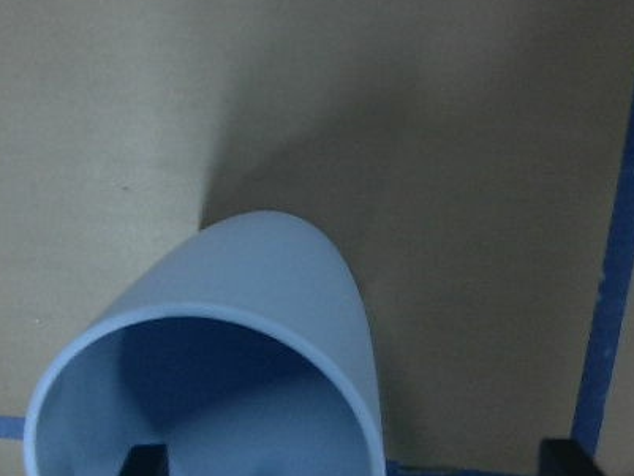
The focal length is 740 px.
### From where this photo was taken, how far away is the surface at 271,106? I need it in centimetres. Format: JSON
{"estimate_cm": 24.9}

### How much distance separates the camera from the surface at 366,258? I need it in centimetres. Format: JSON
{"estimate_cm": 26.7}

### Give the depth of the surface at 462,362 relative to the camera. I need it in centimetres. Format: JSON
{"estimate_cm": 27.9}

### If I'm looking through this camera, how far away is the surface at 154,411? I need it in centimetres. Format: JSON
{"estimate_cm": 23.6}

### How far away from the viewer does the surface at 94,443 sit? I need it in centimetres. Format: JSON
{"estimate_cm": 20.9}

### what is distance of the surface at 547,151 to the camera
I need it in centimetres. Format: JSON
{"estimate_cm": 24.6}

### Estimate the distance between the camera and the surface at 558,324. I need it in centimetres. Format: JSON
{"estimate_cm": 27.0}

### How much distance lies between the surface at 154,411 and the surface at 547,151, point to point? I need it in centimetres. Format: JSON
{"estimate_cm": 15.4}

